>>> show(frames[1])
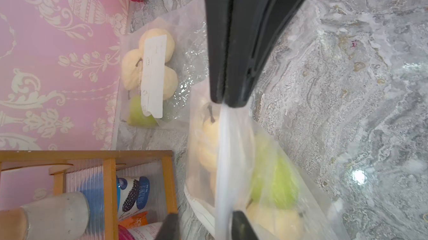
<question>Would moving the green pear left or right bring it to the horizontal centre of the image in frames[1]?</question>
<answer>Right.</answer>
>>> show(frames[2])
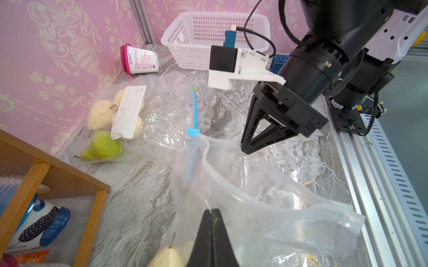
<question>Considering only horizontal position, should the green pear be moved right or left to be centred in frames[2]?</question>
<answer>Right.</answer>
